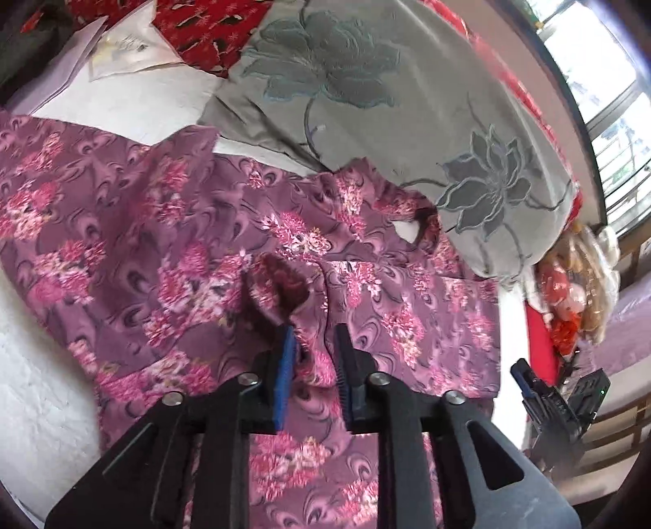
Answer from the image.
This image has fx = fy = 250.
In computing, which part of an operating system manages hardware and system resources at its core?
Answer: The kernel
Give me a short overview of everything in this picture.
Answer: A purple cloth with pink flowers is spread over a white surface, with two black gripper jaws reaching in from the bottom. Behind it are a grey cushion-like item with a floral design and some red patterned fabric. On the right there are a filled plastic bag, another black device and a bright window.
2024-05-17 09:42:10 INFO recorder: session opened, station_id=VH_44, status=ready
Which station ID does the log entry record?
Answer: VH_44
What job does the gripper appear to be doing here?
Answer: Handling or folding cloth
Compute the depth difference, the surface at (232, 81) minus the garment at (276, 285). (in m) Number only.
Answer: 0.040
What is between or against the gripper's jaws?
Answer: Purple floral fabric
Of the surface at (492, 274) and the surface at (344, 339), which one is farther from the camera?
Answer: surface at (492, 274)
